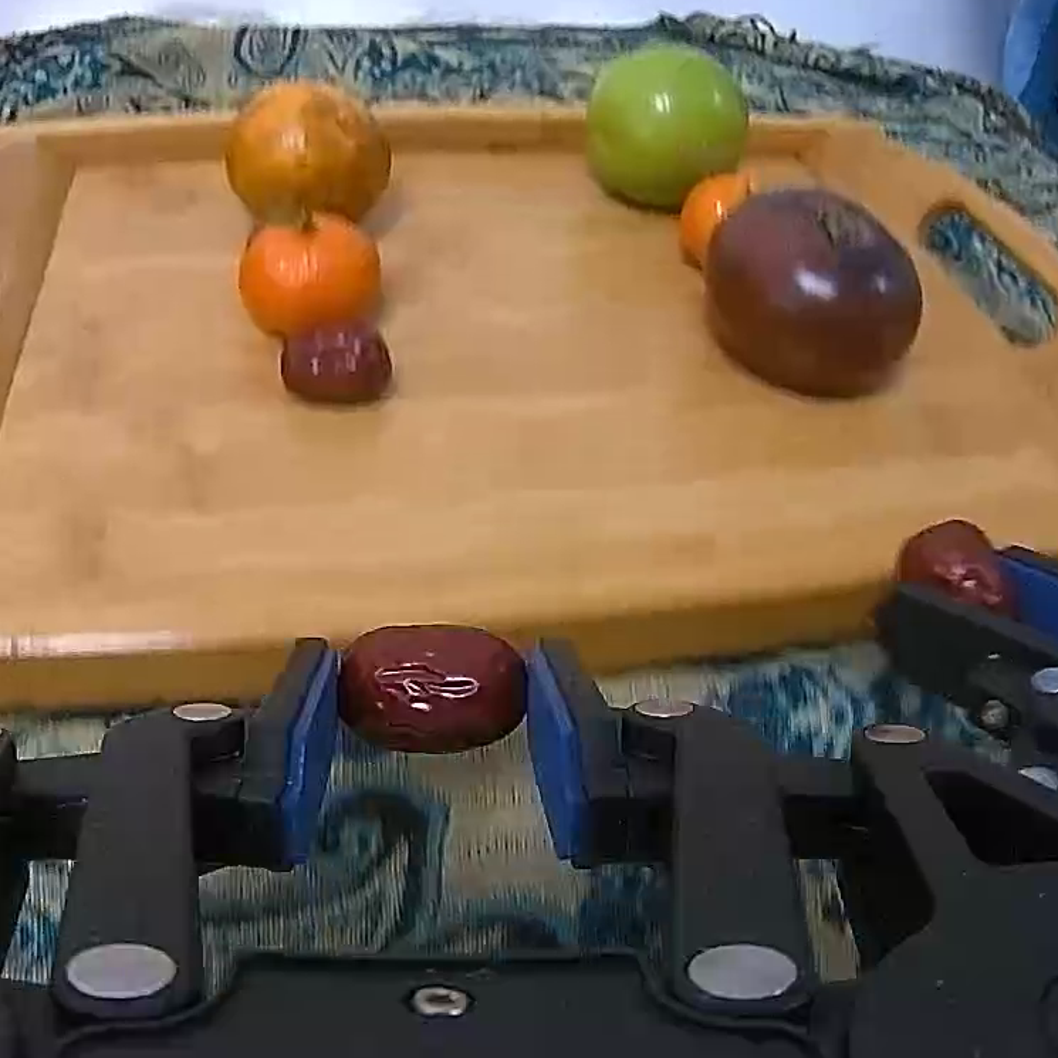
<question>Answer false or true: the green apple is to the right of the dark red date. Answer in JSON.</question>
<answer>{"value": "true"}</answer>
<question>To make space for a caption beside the green apple, away from the small tangerine at (310, 277), should the image be padded on the right or left edge? Answer in JSON.</question>
<answer>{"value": "right"}</answer>
<question>Which side edge of the image does the small tangerine at (310, 277) fail to be nearer to than the dark purple tomato at (814, 291), right or left? Answer in JSON.</question>
<answer>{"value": "right"}</answer>
<question>If an object sitting exactly at the photo's centre swapped places with the dark red date, which way would that object move, right or left? Answer in JSON.</question>
<answer>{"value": "left"}</answer>
